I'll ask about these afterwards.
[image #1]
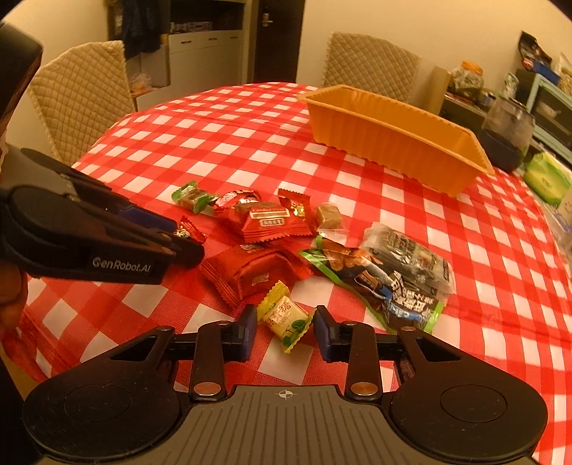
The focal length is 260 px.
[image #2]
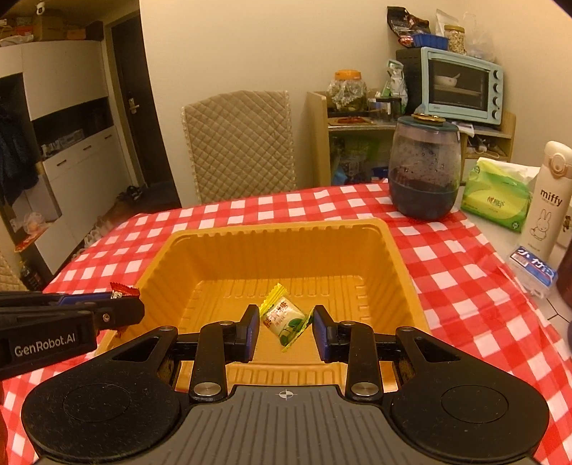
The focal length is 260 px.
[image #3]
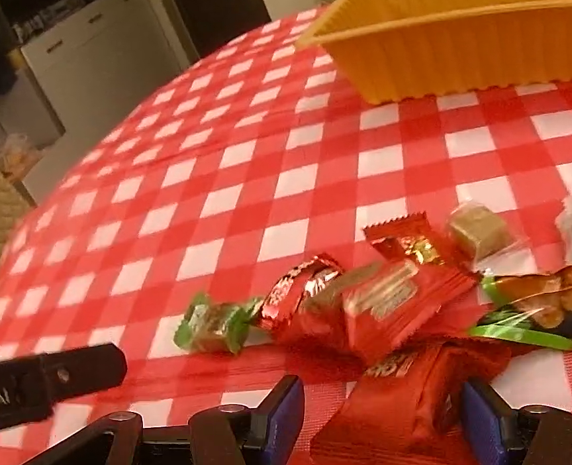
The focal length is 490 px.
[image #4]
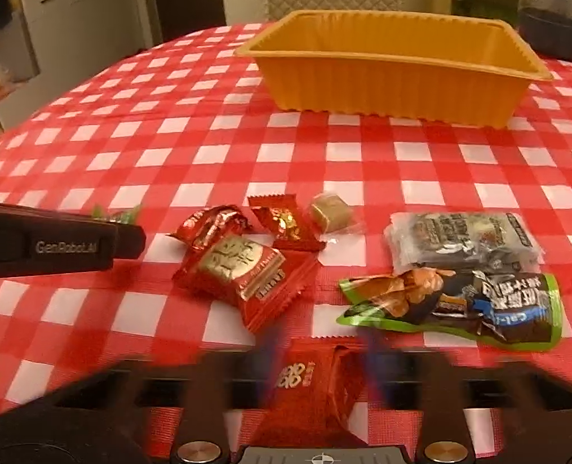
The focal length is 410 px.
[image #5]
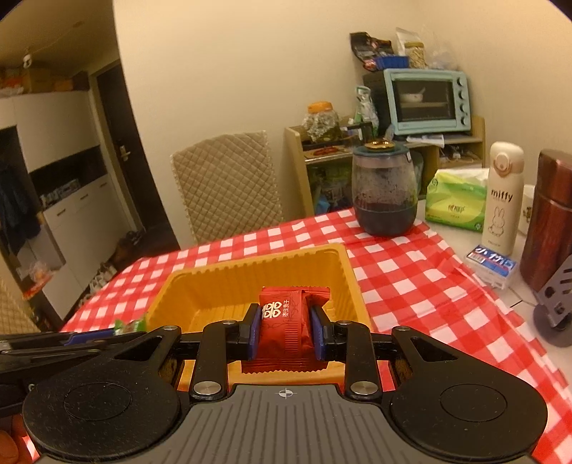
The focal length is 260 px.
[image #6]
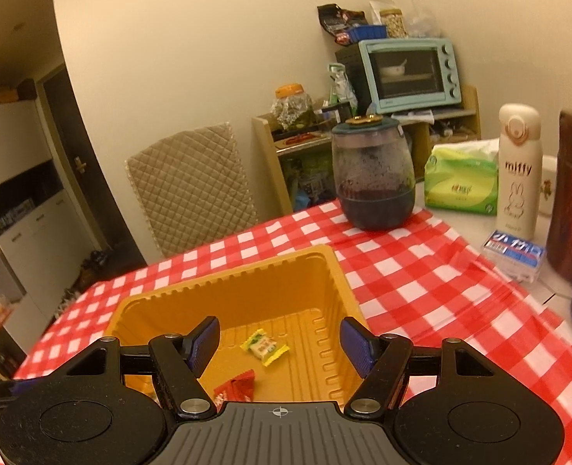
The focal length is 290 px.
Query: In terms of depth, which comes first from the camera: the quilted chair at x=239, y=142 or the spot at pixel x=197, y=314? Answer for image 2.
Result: Going with the spot at pixel x=197, y=314.
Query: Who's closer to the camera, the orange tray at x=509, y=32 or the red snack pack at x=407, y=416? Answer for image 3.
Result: the red snack pack
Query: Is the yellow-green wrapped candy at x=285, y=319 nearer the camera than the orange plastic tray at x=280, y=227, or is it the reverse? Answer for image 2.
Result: The yellow-green wrapped candy, I think.
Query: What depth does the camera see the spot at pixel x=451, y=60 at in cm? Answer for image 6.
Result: Estimated at 90.6 centimeters.
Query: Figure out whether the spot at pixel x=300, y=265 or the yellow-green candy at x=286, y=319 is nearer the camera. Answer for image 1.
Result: Looks like the yellow-green candy at x=286, y=319.
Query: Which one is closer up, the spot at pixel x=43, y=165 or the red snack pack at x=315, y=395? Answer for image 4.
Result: The red snack pack at x=315, y=395 sits closer.
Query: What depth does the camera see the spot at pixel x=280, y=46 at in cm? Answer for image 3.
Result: Around 56.3 centimeters.
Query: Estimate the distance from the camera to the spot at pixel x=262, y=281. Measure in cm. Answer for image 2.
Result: Estimated at 33.3 centimeters.
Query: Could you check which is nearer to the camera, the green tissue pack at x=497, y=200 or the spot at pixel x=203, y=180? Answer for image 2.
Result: It's the green tissue pack at x=497, y=200.
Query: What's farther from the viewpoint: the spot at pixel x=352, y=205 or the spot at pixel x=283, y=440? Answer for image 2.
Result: the spot at pixel x=352, y=205
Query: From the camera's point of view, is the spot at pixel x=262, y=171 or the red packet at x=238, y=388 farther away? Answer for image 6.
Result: The spot at pixel x=262, y=171 is the farther one.
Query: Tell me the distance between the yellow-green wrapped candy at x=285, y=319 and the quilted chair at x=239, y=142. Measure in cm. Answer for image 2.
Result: Roughly 98.6 centimeters.
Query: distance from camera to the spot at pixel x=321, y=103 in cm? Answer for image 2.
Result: 82.0 centimeters.
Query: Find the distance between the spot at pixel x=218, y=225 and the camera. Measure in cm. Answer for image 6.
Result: Estimated at 110.4 centimeters.
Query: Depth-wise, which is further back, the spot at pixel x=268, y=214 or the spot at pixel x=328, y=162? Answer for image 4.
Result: the spot at pixel x=328, y=162
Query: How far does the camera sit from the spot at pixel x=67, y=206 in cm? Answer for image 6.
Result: Depth: 233.1 centimeters.
